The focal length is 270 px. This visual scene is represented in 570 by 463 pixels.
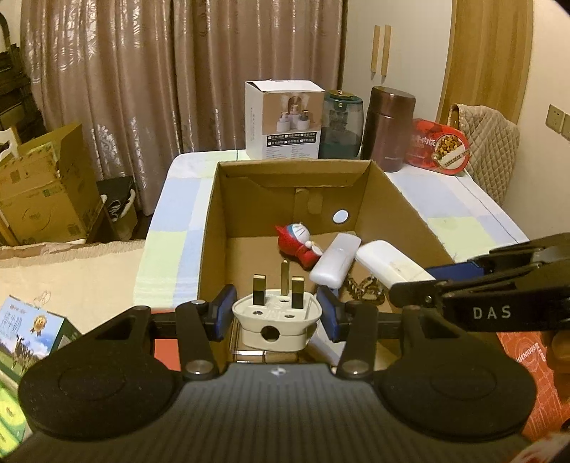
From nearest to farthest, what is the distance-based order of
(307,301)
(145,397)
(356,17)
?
(145,397) < (307,301) < (356,17)

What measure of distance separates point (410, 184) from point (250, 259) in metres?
0.42

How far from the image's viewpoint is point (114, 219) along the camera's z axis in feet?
3.94

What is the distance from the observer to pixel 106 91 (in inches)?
43.30

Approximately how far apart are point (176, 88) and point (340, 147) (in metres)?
1.07

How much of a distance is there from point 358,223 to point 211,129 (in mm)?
1194

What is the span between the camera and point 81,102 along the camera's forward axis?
107.7cm

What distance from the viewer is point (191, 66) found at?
3.585 ft

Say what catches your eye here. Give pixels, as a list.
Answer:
- cardboard box (210, 228)

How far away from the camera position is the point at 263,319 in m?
0.12

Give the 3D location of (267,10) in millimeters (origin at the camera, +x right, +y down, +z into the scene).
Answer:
(-58, -1097, 1020)

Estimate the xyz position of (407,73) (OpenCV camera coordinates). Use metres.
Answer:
(0.463, -0.548, 0.761)

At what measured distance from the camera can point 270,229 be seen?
15.79 inches

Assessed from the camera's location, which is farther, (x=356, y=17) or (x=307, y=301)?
(x=356, y=17)

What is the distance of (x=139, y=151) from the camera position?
1.37 meters

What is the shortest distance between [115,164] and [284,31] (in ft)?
4.07

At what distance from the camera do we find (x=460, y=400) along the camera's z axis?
0.04 m

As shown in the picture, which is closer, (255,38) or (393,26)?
(393,26)
